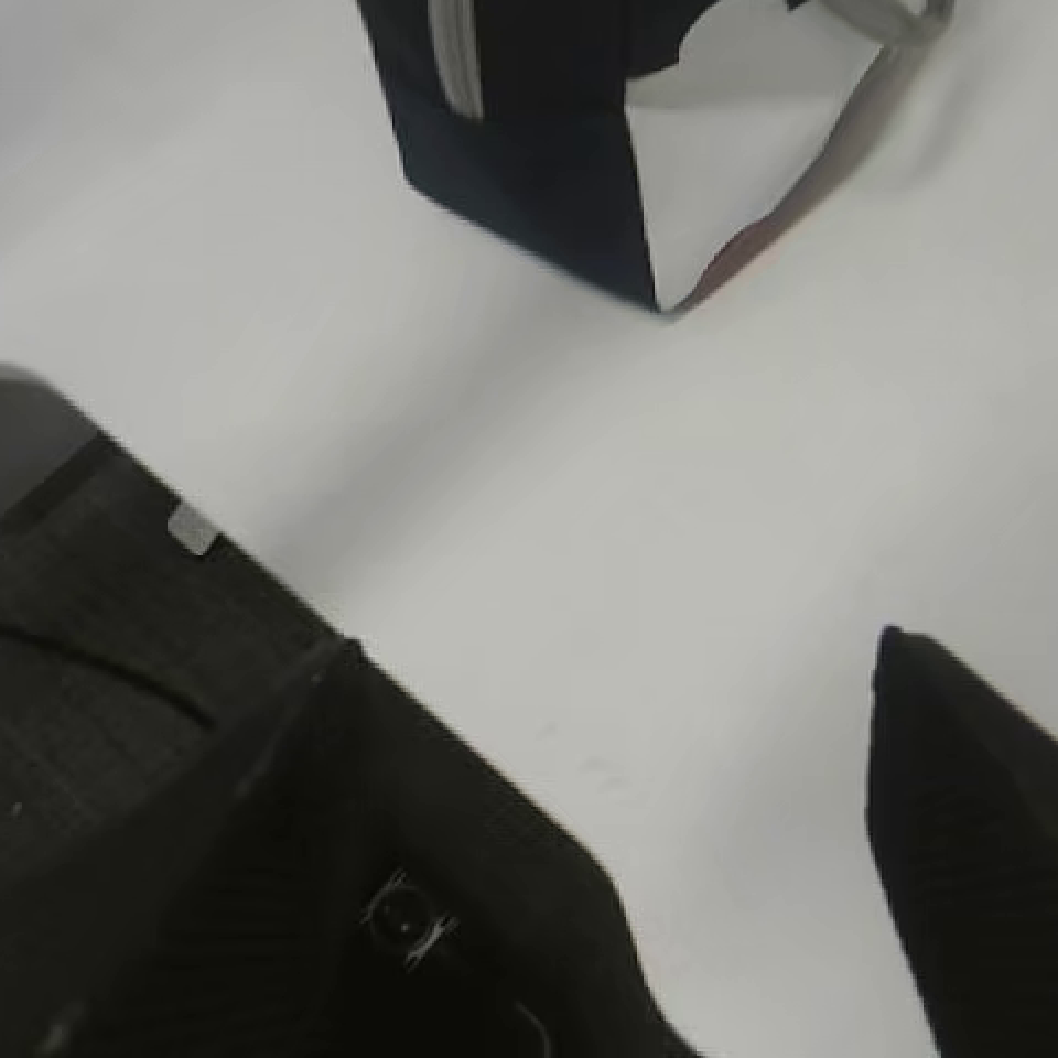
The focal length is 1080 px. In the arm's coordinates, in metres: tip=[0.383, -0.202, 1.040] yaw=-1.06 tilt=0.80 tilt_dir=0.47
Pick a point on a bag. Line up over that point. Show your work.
Bag: at (541, 155)
Spot straight below the gripper: (578, 849)
Offset right in the image ≈ -0.014 m
Offset up in the image ≈ 0.246 m
Image right, in the arm's axes = (cos(yaw), sin(yaw)) = (cos(-1.06), sin(-1.06)) = (0.489, -0.872)
Image up, in the arm's axes = (-sin(yaw), cos(yaw)) = (0.872, 0.489)
Move = offset right × image right + offset up × image up = -0.014 × (0.489, -0.872) + 0.246 × (0.872, 0.489) = (0.208, 0.133) m
New position = tip + move = (0.383, -0.202) + (0.208, 0.133) = (0.591, -0.069) m
Length of the move = √(0.208² + 0.133²) = 0.247 m
Lined up before moving (within 0.02 m)? 0.247 ≥ 0.02, so no
